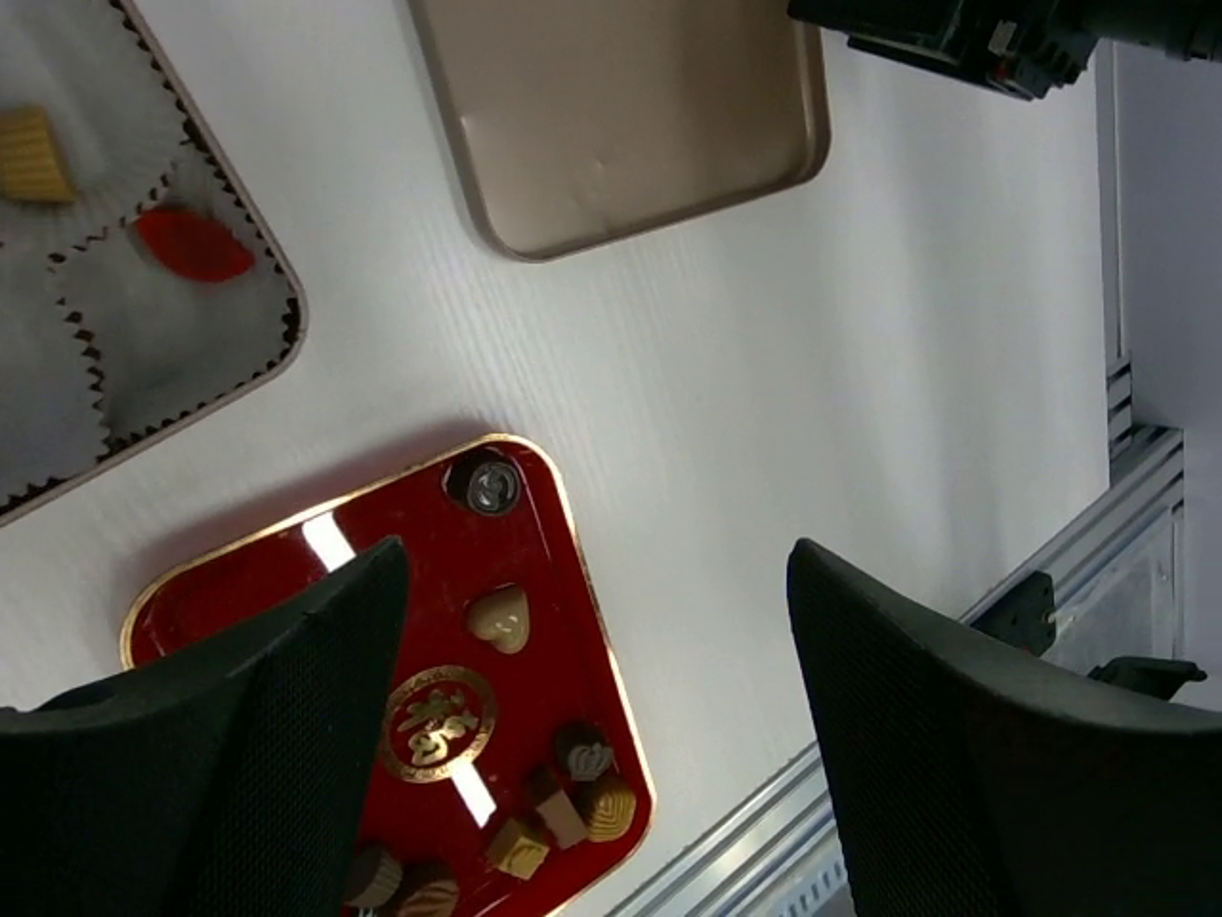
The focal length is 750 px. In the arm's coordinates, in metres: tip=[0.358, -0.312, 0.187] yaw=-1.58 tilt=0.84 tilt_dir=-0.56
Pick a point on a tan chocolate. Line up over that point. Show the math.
Tan chocolate: pixel (29, 153)
Going straight down, the gripper lands at: (377, 438)
Offset right in the image ≈ -0.096 m
Offset up in the image ≈ 0.089 m
Image right, in the arm's axes = (cos(yaw), sin(yaw)) = (cos(-1.58), sin(-1.58)) = (-0.009, -1.000)
Image up, in the arm's axes = (-sin(yaw), cos(yaw)) = (1.000, -0.009)
Move = offset right × image right + offset up × image up = -0.096 × (-0.009, -1.000) + 0.089 × (1.000, -0.009) = (0.090, 0.095) m
Goal = tip + move = (0.358, -0.312) + (0.090, 0.095) = (0.448, -0.217) m
Distance to move = √(0.090² + 0.095²) = 0.131 m
Lined up before moving (within 0.02 m)? 0.131 ≥ 0.02, so no
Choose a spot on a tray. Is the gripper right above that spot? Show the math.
Tray: pixel (287, 574)
Going straight down, the gripper lands at: (377, 438)
Offset right in the image ≈ -0.037 m
Offset up in the image ≈ -0.048 m
Image right, in the arm's axes = (cos(yaw), sin(yaw)) = (cos(-1.58), sin(-1.58)) = (-0.009, -1.000)
Image up, in the arm's axes = (-sin(yaw), cos(yaw)) = (1.000, -0.009)
Move = offset right × image right + offset up × image up = -0.037 × (-0.009, -1.000) + (-0.048) × (1.000, -0.009) = (-0.048, 0.037) m
Goal = tip + move = (0.358, -0.312) + (-0.048, 0.037) = (0.310, -0.275) m
Distance to move = √((-0.048)² + 0.037²) = 0.061 m
Lined up (within 0.02 m)? 0.061 ≥ 0.02, so no
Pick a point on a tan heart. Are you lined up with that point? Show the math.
Tan heart: pixel (499, 616)
Going straight down, the gripper lands at: (377, 438)
Offset right in the image ≈ 0.045 m
Offset up in the image ≈ -0.080 m
Image right, in the arm's axes = (cos(yaw), sin(yaw)) = (cos(-1.58), sin(-1.58)) = (-0.009, -1.000)
Image up, in the arm's axes = (-sin(yaw), cos(yaw)) = (1.000, -0.009)
Move = offset right × image right + offset up × image up = 0.045 × (-0.009, -1.000) + (-0.080) × (1.000, -0.009) = (-0.080, -0.044) m
Goal = tip + move = (0.358, -0.312) + (-0.080, -0.044) = (0.278, -0.356) m
Distance to move = √((-0.080)² + (-0.044)²) = 0.091 m
Lined up (within 0.02 m)? 0.091 ≥ 0.02, so no
